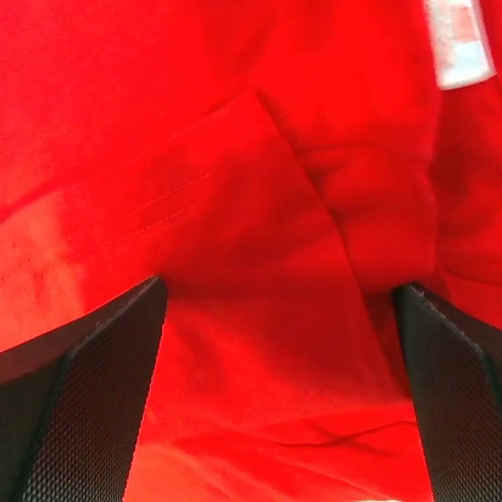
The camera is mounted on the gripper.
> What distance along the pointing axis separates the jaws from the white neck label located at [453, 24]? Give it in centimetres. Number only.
2.8
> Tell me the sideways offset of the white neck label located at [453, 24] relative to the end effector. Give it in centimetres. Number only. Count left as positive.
-4.2
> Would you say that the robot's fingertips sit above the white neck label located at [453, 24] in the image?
no
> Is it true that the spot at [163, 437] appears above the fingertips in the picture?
no
